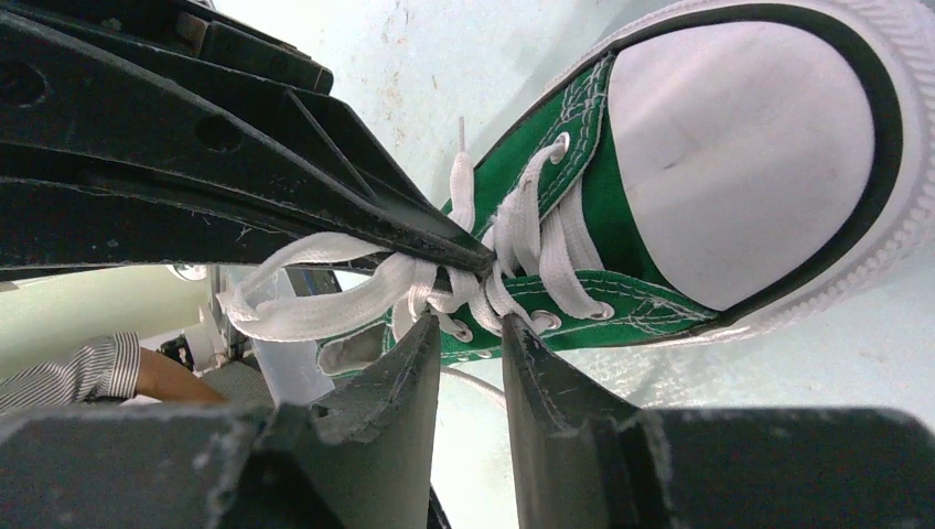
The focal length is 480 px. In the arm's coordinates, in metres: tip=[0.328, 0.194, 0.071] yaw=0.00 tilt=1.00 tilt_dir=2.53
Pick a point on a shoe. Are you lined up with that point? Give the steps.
Shoe: at (699, 193)
Where the gripper would land if lowered vertically: (478, 318)
Gap right in the image ≈ 0.056 m
Gap up in the image ≈ 0.049 m
Image right, in the arm's axes = (cos(yaw), sin(yaw)) = (cos(0.00), sin(0.00)) = (1.000, 0.000)
Image up, in the arm's axes = (-sin(yaw), cos(yaw)) = (0.000, 1.000)
Move = gap right · image right + gap up · image up = 0.056 · (1.000, 0.000) + 0.049 · (0.000, 1.000) = (0.056, 0.049) m
Goal = tip + move = (0.328, 0.194) + (0.056, 0.049) = (0.384, 0.243) m
Distance to move = √(0.056² + 0.049²) = 0.074 m
Lined up (within 0.02 m)? 0.074 ≥ 0.02, so no
